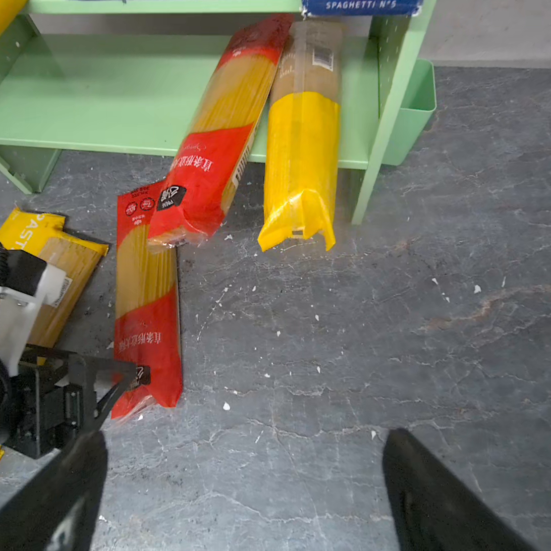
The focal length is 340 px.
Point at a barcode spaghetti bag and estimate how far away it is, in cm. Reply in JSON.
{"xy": [201, 183], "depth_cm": 31.1}
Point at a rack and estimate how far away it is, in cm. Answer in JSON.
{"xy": [93, 93], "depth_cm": 42.9}
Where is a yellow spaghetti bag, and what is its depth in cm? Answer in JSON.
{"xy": [305, 95], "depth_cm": 34.6}
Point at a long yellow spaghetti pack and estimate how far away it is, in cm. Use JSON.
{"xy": [29, 232], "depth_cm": 47.7}
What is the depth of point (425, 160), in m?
0.50
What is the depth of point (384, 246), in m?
0.44
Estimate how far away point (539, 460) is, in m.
0.33
